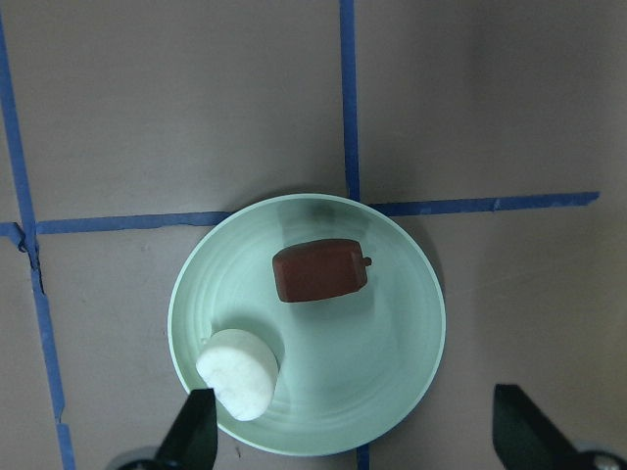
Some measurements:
The distance between the camera and the point at [90, 131] comes out to 31.8 centimetres.
The segment joining the point at [171, 125] and the point at [265, 41] has a length of 8.7 centimetres.
The distance between the camera and the point at [506, 17] comes out to 31.4 centimetres.
The point at [88, 351] lies at roughly 35.0 centimetres from the camera.
The z-distance from the camera to the point at [171, 125] is 31.9 centimetres.
Of the point at [554, 390] and the point at [160, 105], the camera is closer to the point at [160, 105].
The point at [265, 41] lies at roughly 31.1 centimetres from the camera.
